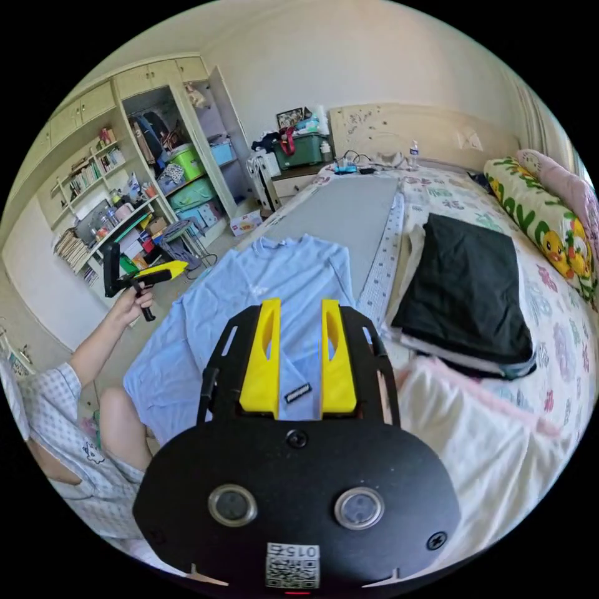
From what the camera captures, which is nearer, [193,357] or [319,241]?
[193,357]

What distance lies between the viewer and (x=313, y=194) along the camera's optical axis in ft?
3.446

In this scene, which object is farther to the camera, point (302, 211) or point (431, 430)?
point (302, 211)

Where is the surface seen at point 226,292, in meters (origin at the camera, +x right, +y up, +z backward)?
(-0.255, 0.049, -0.558)

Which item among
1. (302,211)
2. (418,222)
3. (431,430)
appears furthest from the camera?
(302,211)

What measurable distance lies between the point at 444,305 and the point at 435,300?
0.077 ft

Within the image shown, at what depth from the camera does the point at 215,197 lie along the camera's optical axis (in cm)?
216.2

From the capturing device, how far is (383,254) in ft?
1.699

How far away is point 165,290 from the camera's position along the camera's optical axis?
1.913m

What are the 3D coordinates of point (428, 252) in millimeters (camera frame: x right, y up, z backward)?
(314, 138, -369)

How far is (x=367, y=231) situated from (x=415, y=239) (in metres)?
0.197

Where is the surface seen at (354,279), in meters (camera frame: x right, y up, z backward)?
(0.144, 0.079, -0.480)

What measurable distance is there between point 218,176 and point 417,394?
2893mm

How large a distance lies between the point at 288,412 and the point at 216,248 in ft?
7.776

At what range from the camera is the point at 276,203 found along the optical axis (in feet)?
6.741

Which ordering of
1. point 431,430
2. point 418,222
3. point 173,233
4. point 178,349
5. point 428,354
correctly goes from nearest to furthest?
point 431,430 → point 428,354 → point 178,349 → point 418,222 → point 173,233

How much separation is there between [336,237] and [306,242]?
0.383ft

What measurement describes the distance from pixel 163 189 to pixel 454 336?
2.831 m

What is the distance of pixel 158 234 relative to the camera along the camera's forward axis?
169.0 centimetres

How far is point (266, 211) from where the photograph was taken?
214.7 cm

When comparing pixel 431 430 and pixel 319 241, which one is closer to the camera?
pixel 431 430

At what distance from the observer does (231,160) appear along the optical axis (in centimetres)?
207.8

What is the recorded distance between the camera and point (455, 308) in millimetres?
290
